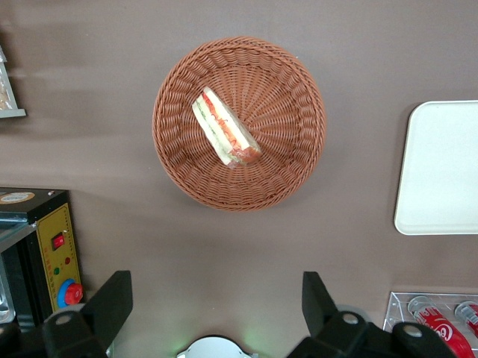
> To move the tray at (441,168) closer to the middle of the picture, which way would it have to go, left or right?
left
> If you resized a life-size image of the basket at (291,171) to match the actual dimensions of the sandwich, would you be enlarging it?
no
